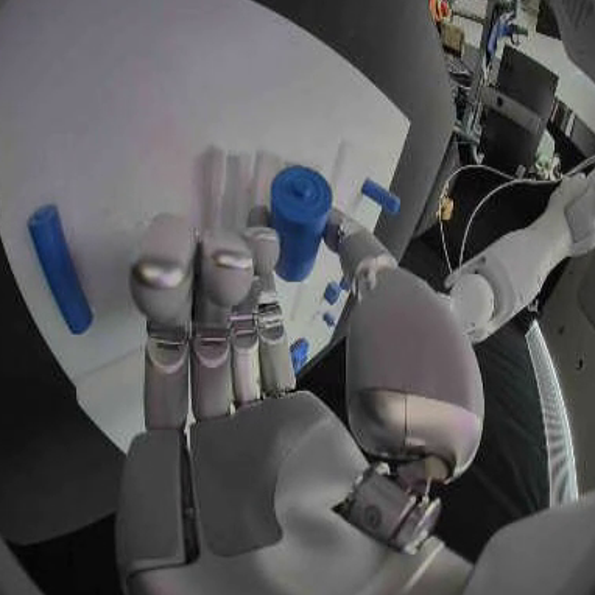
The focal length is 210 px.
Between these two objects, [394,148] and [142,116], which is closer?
[142,116]

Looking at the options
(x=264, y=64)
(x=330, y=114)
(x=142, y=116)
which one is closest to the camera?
(x=142, y=116)

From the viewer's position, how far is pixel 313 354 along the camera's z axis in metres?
0.432

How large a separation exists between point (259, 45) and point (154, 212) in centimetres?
8.6

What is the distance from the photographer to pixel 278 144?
0.375 feet

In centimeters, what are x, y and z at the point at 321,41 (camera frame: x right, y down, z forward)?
(1.6, -12.7, 9.1)

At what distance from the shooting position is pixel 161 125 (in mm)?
67

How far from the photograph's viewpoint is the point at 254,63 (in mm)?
77

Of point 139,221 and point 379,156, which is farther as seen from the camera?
point 379,156

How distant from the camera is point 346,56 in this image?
0.109 meters

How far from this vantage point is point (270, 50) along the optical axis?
77 millimetres

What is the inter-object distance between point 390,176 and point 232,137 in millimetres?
240

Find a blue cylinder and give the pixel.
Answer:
[298, 220]

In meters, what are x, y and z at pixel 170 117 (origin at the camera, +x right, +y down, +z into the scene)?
(-0.056, -0.062, 0.068)

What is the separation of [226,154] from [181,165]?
0.025 metres

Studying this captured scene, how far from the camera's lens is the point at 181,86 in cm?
6.4

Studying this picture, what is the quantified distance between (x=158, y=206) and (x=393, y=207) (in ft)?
0.643

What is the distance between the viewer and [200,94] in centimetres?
7.1
